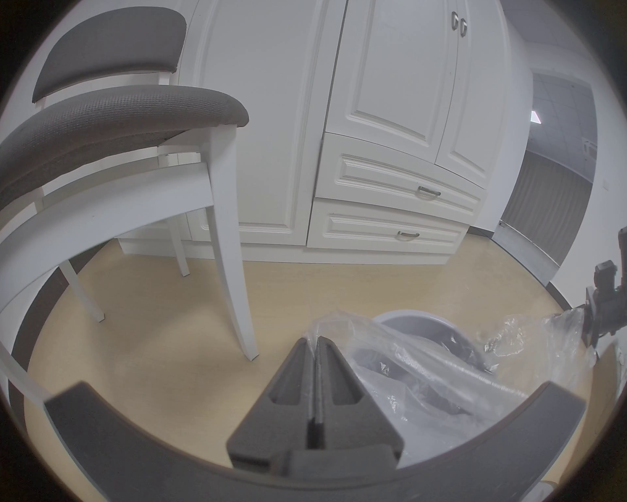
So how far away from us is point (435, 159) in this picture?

0.461 m

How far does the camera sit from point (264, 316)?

0.429 m

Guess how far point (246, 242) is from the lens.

0.549 m

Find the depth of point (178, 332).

0.329 m

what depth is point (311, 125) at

0.376 m

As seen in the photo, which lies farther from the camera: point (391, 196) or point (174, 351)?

point (391, 196)

